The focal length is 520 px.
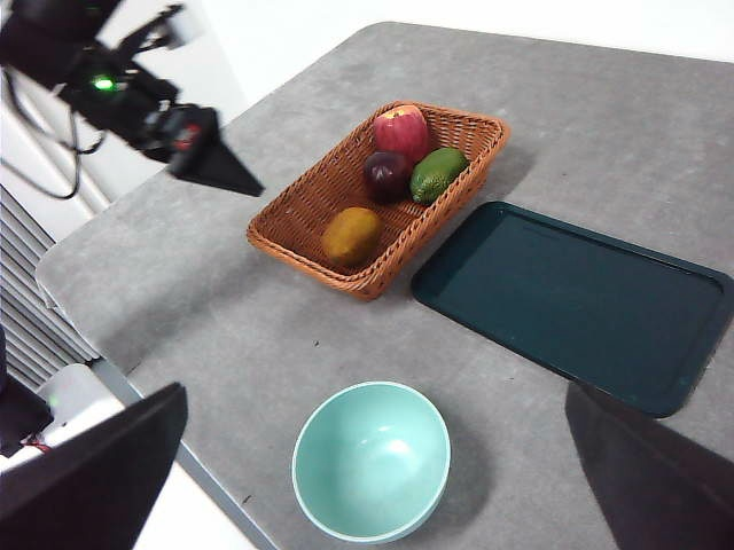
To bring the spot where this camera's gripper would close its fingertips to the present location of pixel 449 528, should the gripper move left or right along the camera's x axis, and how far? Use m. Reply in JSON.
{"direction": "right", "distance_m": 0.053}

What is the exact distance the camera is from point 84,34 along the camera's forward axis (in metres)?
0.394

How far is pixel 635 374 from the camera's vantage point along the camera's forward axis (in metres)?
0.427

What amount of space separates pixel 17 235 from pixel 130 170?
13.10 inches

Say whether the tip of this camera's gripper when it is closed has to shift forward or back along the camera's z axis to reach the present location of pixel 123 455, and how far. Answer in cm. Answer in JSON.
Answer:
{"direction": "back", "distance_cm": 2.7}

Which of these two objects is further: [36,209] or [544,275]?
[36,209]

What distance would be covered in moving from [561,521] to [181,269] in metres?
0.514

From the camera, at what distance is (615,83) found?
704 millimetres

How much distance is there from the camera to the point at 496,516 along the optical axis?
0.386 meters

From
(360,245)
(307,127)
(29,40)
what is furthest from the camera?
(307,127)

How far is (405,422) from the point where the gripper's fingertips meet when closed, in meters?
0.312

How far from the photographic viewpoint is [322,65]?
962mm

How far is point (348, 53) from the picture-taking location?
0.972 m

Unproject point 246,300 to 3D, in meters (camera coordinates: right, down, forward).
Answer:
(-0.151, 0.032, 0.599)

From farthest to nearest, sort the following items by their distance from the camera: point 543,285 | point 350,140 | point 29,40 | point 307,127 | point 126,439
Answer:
point 307,127
point 350,140
point 543,285
point 29,40
point 126,439

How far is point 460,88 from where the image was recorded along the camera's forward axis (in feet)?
2.603

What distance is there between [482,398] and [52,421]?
1.456 feet

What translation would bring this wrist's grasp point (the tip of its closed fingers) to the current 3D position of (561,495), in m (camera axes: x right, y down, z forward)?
(0.135, 0.134, 0.260)

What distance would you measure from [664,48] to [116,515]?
851 millimetres

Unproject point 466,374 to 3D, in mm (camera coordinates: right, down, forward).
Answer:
(81, 91, 468)

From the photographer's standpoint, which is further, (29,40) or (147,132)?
(147,132)

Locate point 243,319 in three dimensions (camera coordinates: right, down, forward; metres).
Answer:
(-0.149, 0.051, 0.580)

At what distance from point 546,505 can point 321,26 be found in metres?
1.076

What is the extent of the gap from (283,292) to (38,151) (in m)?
1.052

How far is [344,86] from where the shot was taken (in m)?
0.886

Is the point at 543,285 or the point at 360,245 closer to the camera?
the point at 543,285

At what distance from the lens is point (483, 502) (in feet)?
1.295
